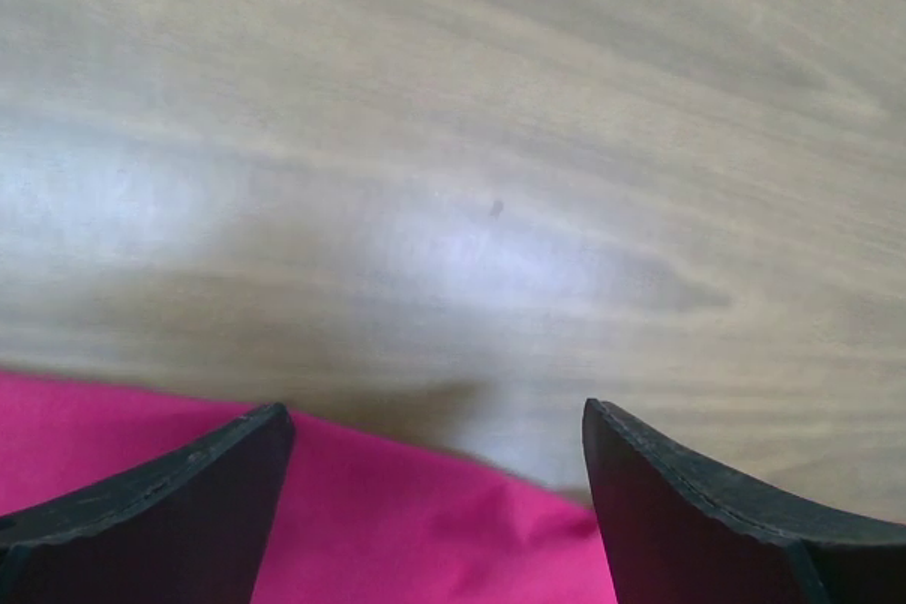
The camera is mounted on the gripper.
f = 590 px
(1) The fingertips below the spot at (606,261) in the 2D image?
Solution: yes
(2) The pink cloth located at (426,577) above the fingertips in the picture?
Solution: no
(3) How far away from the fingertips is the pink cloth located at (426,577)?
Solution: 2.2in
